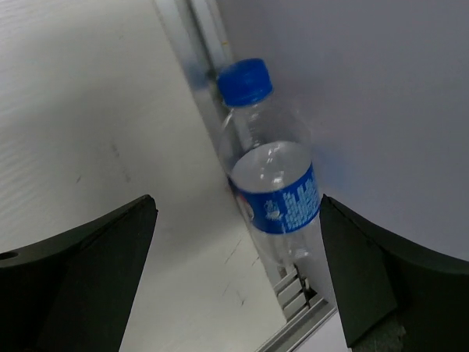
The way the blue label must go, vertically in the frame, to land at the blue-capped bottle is up.
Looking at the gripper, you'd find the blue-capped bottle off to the right in this shot.
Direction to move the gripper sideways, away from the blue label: left.
